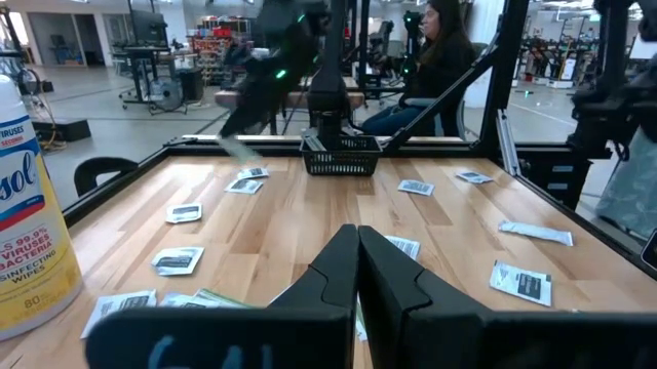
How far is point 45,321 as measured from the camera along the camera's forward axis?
30.3 centimetres

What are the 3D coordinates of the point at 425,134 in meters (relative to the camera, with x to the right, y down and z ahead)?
(0.243, -0.137, 0.858)

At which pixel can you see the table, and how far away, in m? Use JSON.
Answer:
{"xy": [339, 210], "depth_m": 0.515}

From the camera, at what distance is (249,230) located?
18.08 inches

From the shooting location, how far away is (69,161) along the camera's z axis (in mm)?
2438

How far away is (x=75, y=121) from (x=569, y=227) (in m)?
3.704

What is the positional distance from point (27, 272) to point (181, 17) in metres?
4.594

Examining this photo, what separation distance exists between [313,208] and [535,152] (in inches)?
20.86

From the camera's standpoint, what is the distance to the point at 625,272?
0.386 meters

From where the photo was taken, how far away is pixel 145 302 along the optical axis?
0.328 m

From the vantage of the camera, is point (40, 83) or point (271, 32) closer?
point (271, 32)

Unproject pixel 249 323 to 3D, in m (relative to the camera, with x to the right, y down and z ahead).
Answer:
(-0.008, 0.014, 0.034)

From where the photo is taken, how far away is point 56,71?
4535 millimetres

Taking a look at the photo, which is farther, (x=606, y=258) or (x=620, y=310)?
(x=606, y=258)

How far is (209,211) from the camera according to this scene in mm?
504

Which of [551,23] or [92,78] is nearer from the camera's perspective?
[551,23]

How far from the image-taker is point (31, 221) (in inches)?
10.92

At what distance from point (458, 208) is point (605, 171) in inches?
97.83
